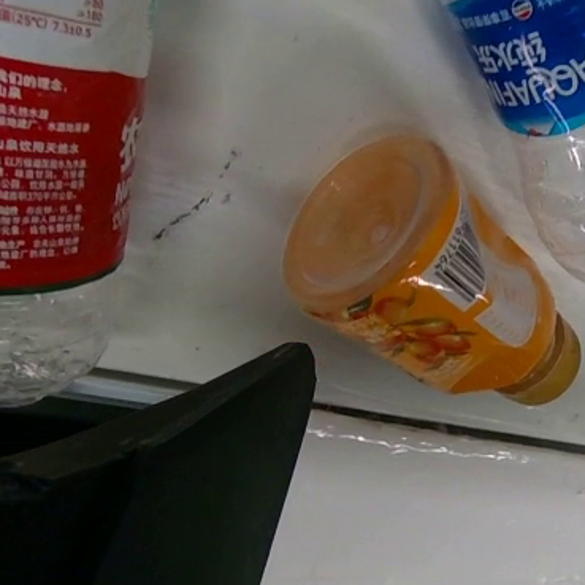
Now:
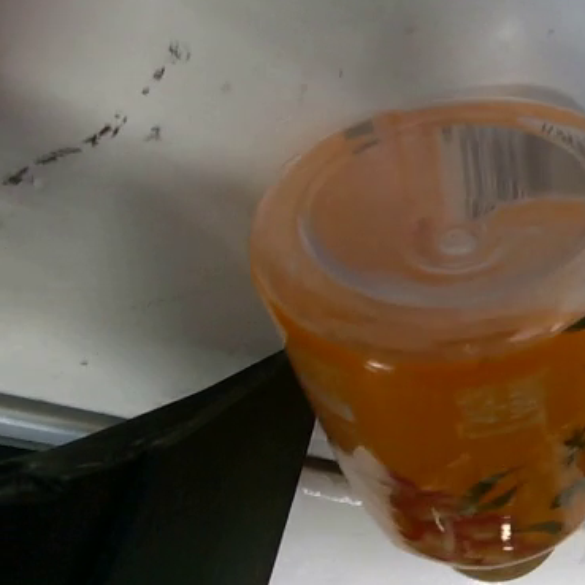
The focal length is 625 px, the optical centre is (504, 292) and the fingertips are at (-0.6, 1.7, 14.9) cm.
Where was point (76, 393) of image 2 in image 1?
[194, 370]
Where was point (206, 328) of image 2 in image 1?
[268, 312]
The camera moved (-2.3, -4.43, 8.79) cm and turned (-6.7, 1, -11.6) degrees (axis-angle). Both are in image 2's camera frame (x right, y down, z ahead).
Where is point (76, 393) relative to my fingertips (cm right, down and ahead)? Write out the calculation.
In image 1: (194, 370)
Lens distortion: small
Corrected for the turn = (194, 370) rotated by (6.7, -1, 11.6) degrees = (179, 232)
Disparity in y = 232 - 393 = -161 px
Pixels from centre = 232 - 292 = -60 px
Depth = (focal length * move down - pixels from centre * move ahead) / disparity = (625 * (-4.43) - (-60) * 8.79) / (-161) = (-2768.75 - (-527.4)) / (-161) = -2241.35 / (-161) = 13.9 cm
Right of the camera = (x - centre x) * depth / focal length = (76 - 504) * 13.9 / 625 = -9.5 cm
Down from the camera = (y - centre y) * depth / focal length = (393 - 292) * 13.9 / 625 = 2.2 cm
From the fingertips = (right, down, depth) - fingertips = (-9.5, 2.2, 13.9) - (-0.6, 1.7, 14.9) = (-8.9, 0.5, -1.0) cm
Between the fingers? no
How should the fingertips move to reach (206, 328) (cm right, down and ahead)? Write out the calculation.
In image 1: (268, 312)
Lens distortion: small
Corrected for the turn = (268, 312) rotated by (6.7, -1, 11.6) degrees = (262, 189)
Disparity in y = 189 - 328 = -139 px
Pixels from centre = 189 - 292 = -103 px
Depth = (focal length * move down - pixels from centre * move ahead) / disparity = (625 * (-4.43) - (-103) * 8.79) / (-139) = (-2768.75 - (-905.37)) / (-139) = -1863.38 / (-139) = 13.4 cm
Right of the camera = (x - centre x) * depth / focal length = (206 - 504) * 13.4 / 625 = -6.4 cm
Down from the camera = (y - centre y) * depth / focal length = (328 - 292) * 13.4 / 625 = 0.8 cm
From the fingertips = (right, down, depth) - fingertips = (-6.4, 0.8, 13.4) - (-0.6, 1.7, 14.9) = (-5.8, -0.9, -1.5) cm
Between the fingers? no
